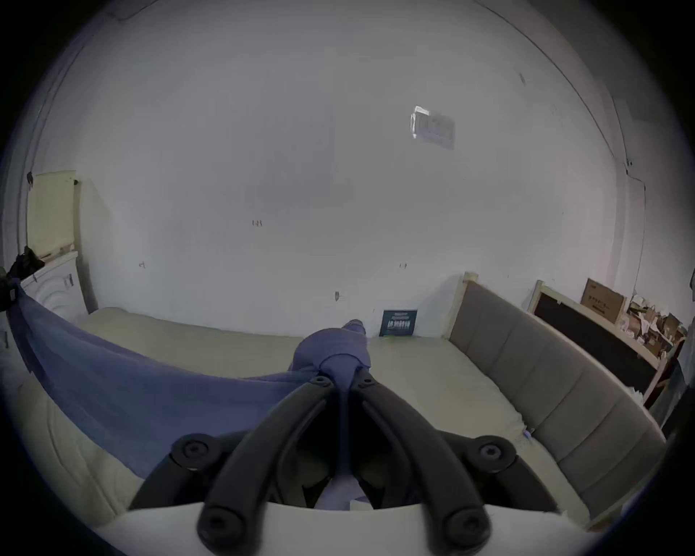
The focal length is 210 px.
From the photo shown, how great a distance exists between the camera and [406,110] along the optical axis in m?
0.635

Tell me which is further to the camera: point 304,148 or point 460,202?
point 460,202

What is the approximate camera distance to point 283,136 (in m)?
0.615

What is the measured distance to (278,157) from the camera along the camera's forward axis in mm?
640

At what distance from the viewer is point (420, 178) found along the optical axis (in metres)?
0.741

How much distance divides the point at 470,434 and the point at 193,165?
1.313 metres

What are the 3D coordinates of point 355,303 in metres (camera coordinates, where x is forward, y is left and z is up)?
(0.881, -0.035, -0.108)

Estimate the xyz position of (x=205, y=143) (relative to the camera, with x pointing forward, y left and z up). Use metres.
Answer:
(0.559, 0.557, 0.528)

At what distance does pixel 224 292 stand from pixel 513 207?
1.508 meters

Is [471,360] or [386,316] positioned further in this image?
[386,316]

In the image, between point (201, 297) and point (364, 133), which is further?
point (201, 297)

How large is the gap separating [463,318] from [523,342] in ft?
1.133

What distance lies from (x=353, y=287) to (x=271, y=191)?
502 millimetres

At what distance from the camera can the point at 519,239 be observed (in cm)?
92.0

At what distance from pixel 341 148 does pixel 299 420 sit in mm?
805

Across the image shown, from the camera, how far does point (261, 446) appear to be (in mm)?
45

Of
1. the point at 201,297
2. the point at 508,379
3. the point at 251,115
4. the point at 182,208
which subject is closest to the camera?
the point at 508,379

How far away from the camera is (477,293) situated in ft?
2.542

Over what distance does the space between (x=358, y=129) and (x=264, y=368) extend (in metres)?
0.932

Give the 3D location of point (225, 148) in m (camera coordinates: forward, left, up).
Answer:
(0.588, 0.462, 0.491)

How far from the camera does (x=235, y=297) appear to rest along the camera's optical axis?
2.574ft

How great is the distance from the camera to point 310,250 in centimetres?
77.6

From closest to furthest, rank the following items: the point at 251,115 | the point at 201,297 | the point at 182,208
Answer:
1. the point at 251,115
2. the point at 182,208
3. the point at 201,297
